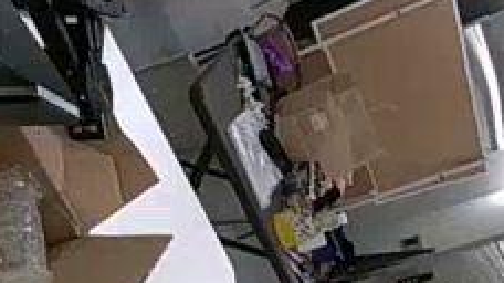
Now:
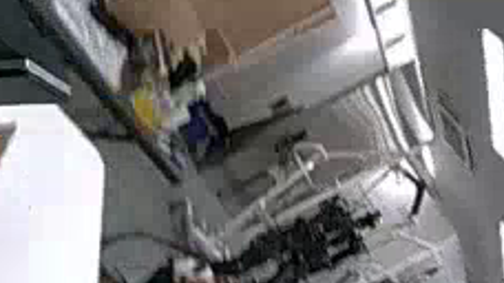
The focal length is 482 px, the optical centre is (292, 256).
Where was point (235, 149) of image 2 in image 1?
[358, 276]
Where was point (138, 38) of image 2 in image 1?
[294, 166]
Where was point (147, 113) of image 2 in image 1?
[286, 236]
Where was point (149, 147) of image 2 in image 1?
[279, 265]
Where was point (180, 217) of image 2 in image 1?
out of view
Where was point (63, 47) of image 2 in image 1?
[228, 164]
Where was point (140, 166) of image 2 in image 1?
[265, 276]
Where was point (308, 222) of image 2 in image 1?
out of view
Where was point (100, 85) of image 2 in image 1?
[251, 202]
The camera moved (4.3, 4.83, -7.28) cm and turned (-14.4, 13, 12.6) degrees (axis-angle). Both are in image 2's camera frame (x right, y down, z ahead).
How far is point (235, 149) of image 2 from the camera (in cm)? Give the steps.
In image 1: (358, 276)
Lens distortion: small
With the camera's turn undone = (358, 276) rotated by (14.4, -13, -12.6) degrees = (238, 151)
Disparity in x = 238 - 235 = 3 px, too small to triangulate
Estimated depth ≈ 473.1 cm
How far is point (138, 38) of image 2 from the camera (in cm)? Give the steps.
In image 1: (294, 166)
Lens distortion: small
With the camera's turn undone = (294, 166) rotated by (14.4, -13, -12.6) degrees = (142, 42)
Disparity in x = 142 - 138 = 4 px, too small to triangulate
Estimated depth ≈ 173.5 cm
